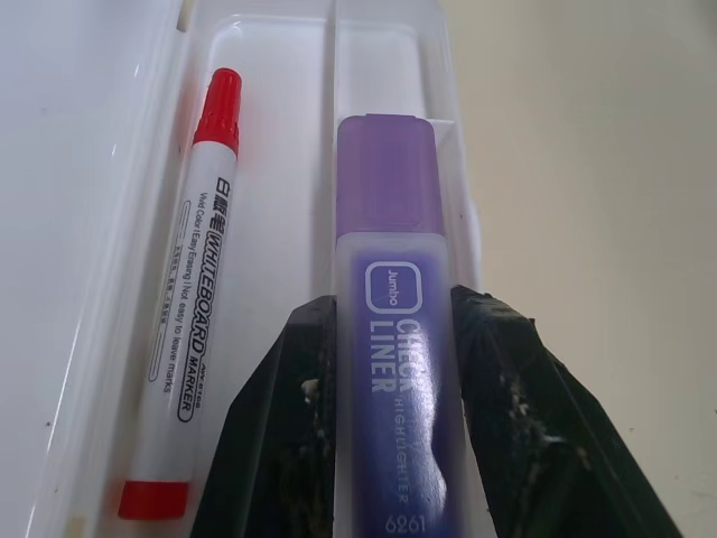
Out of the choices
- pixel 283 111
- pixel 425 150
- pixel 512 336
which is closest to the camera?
pixel 512 336

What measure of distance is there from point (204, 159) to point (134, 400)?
6.7 cm

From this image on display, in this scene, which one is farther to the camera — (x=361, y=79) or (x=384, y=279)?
(x=361, y=79)

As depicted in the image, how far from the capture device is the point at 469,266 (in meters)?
0.132

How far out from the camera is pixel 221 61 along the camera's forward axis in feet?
0.508

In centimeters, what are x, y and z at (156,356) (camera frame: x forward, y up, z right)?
(10.8, -2.1, -4.9)

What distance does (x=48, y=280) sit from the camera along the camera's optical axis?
115 millimetres

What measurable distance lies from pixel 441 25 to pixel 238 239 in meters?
0.125

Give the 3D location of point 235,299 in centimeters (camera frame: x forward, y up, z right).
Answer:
(12.3, -0.8, -3.4)

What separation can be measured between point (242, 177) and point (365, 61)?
0.225 ft

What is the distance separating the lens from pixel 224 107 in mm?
134

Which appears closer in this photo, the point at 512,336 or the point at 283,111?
the point at 512,336

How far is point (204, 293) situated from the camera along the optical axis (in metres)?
0.116

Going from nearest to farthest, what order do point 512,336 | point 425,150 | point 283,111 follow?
point 512,336, point 425,150, point 283,111

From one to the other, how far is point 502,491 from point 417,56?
0.508ft

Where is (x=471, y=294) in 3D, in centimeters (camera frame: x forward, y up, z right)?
(9.4, -0.5, 2.4)

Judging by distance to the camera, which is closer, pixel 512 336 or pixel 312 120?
pixel 512 336

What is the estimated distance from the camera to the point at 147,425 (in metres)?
0.104

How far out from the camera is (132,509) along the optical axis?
9.7 centimetres

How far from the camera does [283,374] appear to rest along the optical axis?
2.78 inches

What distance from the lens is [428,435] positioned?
3.02 inches

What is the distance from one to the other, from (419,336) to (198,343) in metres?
0.059
